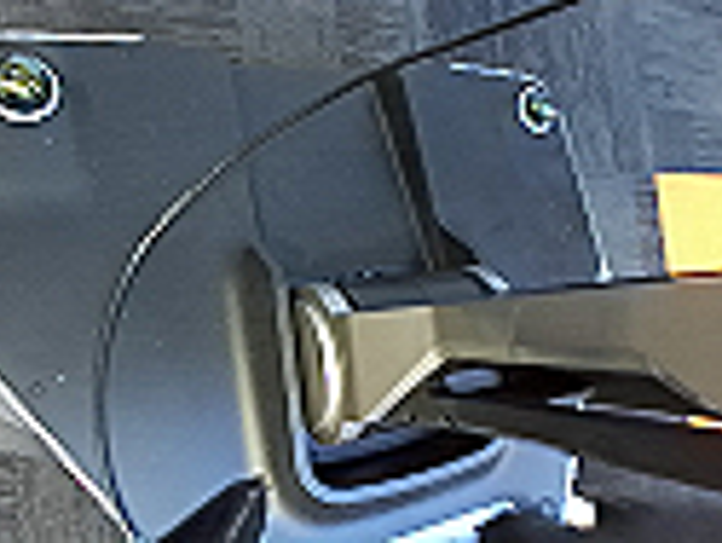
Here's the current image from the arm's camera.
Relative to the camera, the spot at (x=199, y=343) sits at a depth of 40cm.
Checking the spot at (x=326, y=37) against the spot at (x=563, y=31), the farther from the camera turns out to be the spot at (x=563, y=31).
As the crow flies, the spot at (x=326, y=37) to the spot at (x=176, y=459) is 70cm.
The spot at (x=141, y=158) sits 42cm from the camera.
Looking at the spot at (x=401, y=118) and the spot at (x=349, y=320), what sits nearer the lens is the spot at (x=349, y=320).
